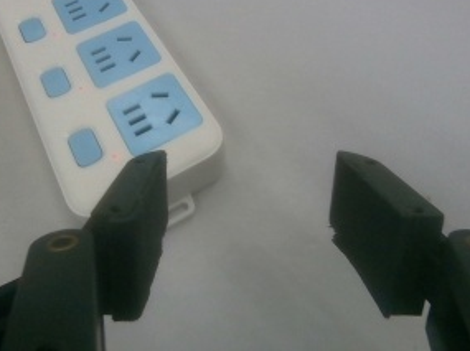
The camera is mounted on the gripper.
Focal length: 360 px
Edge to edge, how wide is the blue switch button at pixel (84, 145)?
1.1 cm
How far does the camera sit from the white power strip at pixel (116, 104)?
16.2 cm
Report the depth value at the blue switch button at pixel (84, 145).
15.3 cm
